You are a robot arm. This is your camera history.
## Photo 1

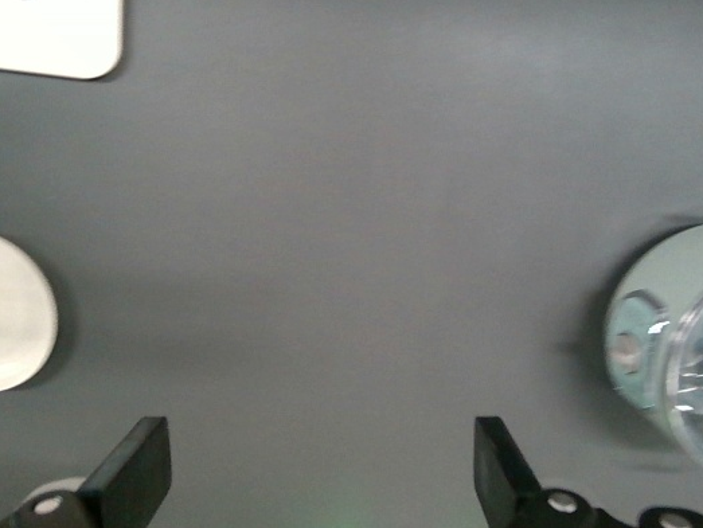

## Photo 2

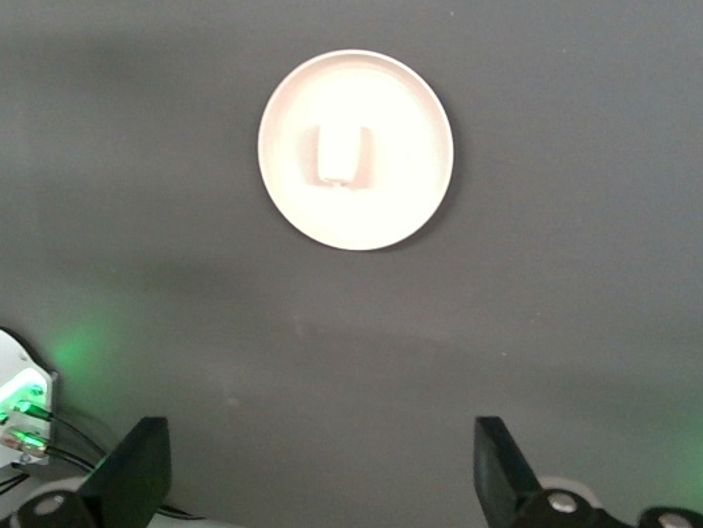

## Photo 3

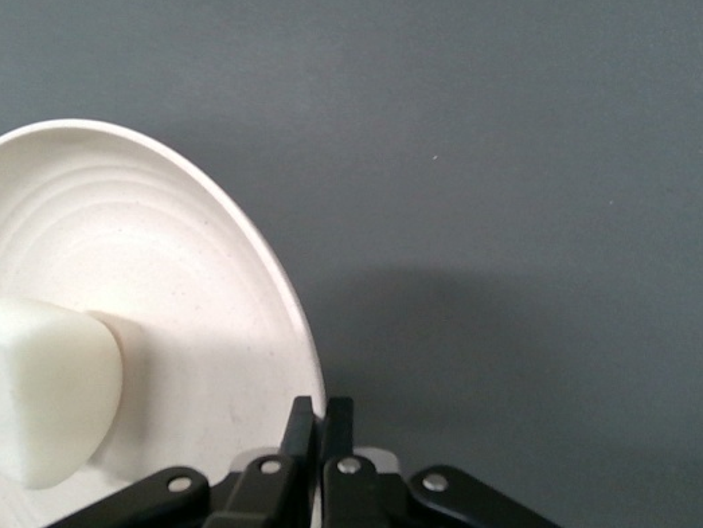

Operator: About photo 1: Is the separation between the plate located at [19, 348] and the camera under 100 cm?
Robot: yes
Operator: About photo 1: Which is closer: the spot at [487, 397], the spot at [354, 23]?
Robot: spot at [354, 23]
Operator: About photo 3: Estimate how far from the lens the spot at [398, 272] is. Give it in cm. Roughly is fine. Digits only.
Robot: 35
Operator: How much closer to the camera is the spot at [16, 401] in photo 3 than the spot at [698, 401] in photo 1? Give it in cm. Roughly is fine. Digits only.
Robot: 34
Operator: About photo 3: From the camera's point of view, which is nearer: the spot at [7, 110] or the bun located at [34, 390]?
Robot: bun located at [34, 390]
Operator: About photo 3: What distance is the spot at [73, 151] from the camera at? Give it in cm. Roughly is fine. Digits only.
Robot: 19
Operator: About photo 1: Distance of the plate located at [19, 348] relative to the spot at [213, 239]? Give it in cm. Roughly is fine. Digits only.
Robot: 27
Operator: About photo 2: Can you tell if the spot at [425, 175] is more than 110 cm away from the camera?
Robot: no
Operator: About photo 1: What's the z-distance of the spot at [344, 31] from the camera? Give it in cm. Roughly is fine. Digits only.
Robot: 54
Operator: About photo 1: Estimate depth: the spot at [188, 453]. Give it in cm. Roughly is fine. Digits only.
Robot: 65
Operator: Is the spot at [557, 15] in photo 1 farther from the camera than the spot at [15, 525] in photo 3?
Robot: yes
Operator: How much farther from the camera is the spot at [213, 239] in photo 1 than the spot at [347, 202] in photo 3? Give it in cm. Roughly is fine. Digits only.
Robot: 24
